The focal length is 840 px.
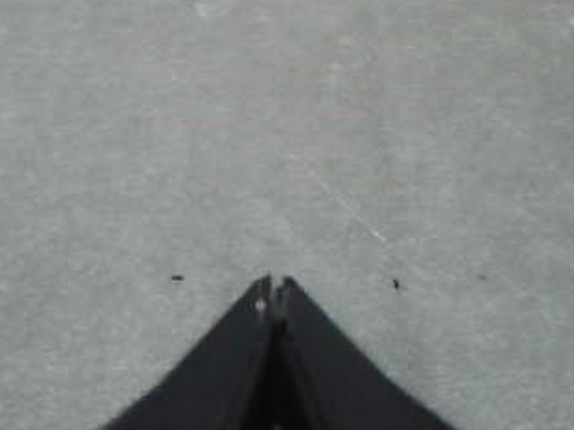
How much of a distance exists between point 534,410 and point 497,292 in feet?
0.147

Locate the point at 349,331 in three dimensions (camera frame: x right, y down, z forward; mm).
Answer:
(20, 36, 266)

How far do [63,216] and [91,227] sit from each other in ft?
0.042

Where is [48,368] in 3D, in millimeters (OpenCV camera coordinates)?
(-72, 46, 258)

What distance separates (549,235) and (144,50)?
209mm

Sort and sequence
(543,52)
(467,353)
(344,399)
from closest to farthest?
(344,399) < (467,353) < (543,52)

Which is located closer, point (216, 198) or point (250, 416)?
point (250, 416)

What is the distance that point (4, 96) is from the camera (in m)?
0.370

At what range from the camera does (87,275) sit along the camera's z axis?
0.286 m

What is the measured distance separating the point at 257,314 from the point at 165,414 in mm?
29

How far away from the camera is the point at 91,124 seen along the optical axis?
1.157 feet

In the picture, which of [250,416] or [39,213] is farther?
[39,213]

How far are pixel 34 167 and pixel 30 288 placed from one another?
0.067 meters

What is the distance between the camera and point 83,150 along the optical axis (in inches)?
13.35

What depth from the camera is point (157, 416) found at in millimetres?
90

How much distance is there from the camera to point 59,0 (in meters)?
0.441

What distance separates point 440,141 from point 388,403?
0.255 m

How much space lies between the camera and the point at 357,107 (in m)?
0.358

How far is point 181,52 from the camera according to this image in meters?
0.397

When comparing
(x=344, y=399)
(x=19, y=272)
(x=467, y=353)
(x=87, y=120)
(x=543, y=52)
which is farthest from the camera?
(x=543, y=52)

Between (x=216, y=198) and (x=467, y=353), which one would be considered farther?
(x=216, y=198)

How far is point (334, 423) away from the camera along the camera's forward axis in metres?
0.089

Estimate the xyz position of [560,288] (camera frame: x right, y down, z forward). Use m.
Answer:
(0.089, 0.024, 0.278)
